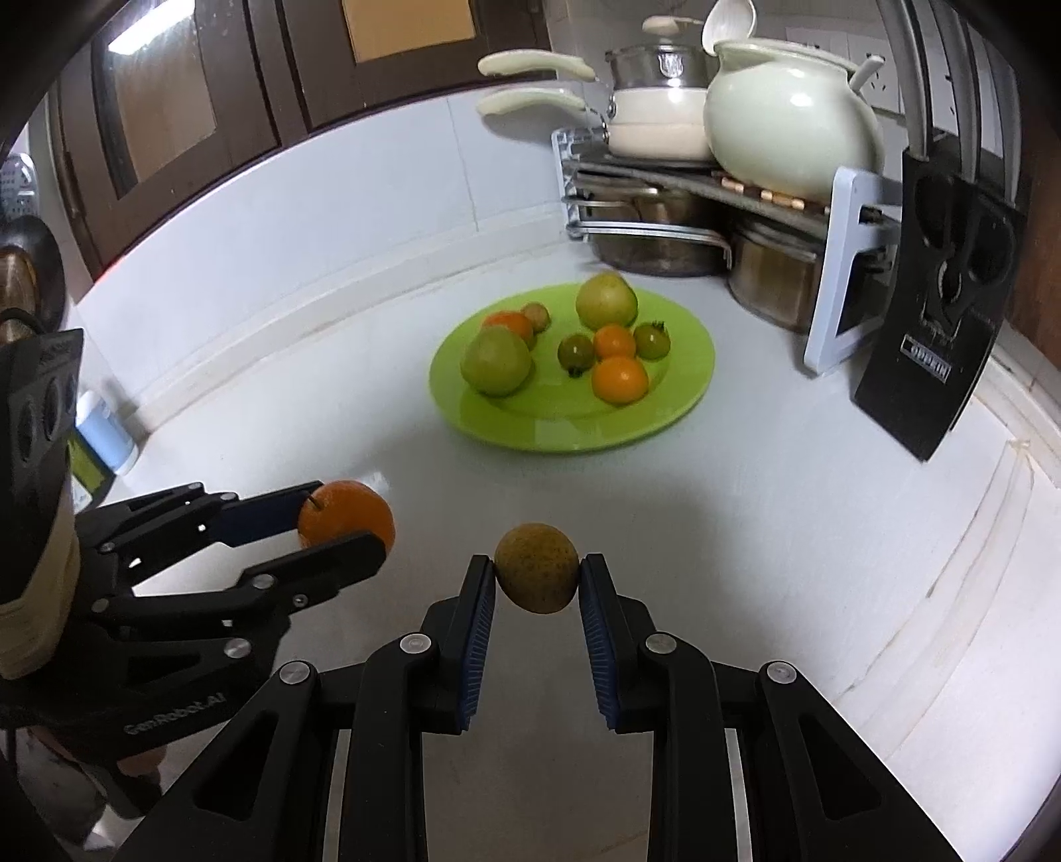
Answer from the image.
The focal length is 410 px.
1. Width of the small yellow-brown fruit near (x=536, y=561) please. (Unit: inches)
about 0.9 in
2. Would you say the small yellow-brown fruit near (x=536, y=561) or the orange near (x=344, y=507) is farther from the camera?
the orange
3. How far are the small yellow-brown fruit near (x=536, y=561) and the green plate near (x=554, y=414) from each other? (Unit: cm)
about 17.3 cm
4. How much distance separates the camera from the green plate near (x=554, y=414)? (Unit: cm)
about 27.4 cm
